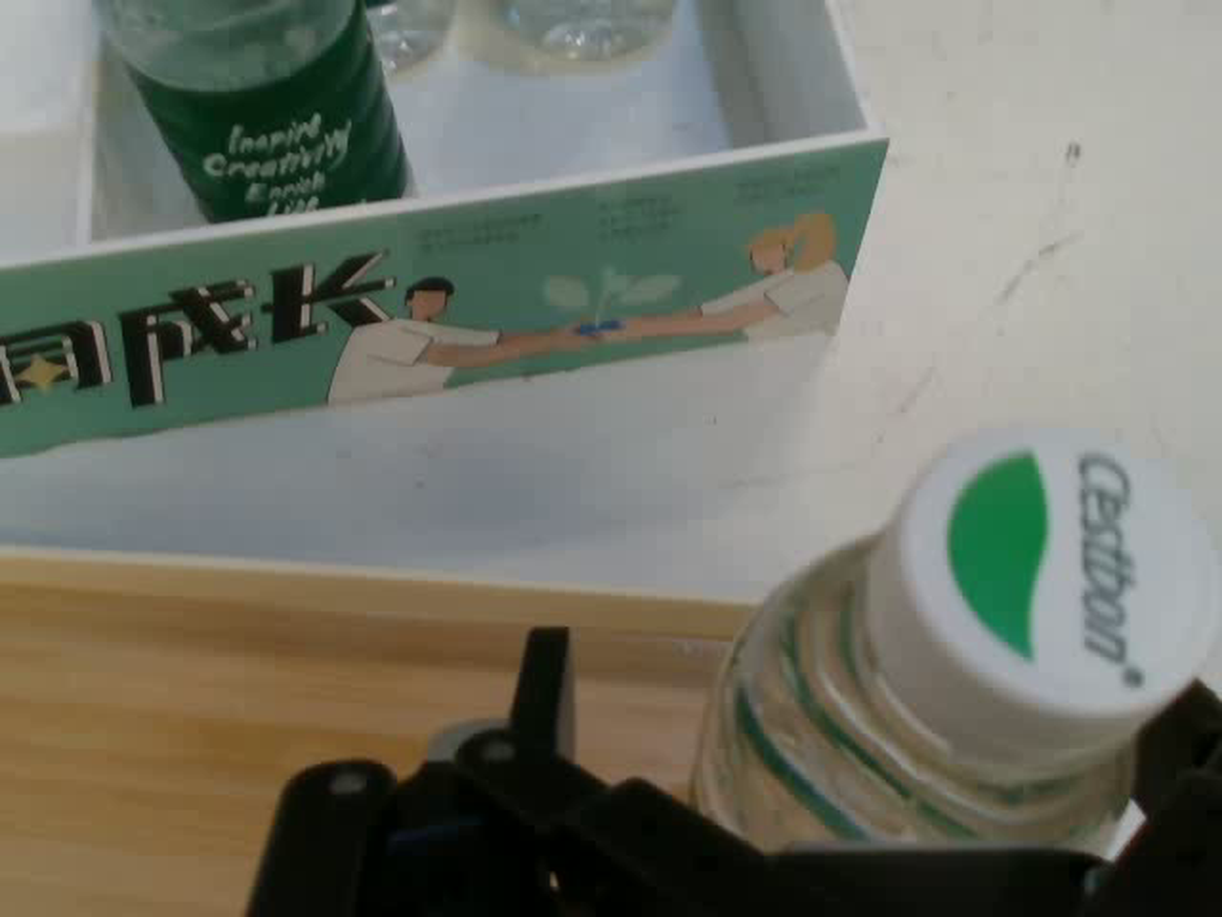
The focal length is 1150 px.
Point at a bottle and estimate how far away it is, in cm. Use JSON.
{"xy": [264, 90], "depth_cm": 26.9}
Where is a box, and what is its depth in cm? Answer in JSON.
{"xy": [659, 201], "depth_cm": 28.7}
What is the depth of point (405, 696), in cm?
30.0
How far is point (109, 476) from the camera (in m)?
0.334
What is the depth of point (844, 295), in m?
0.337
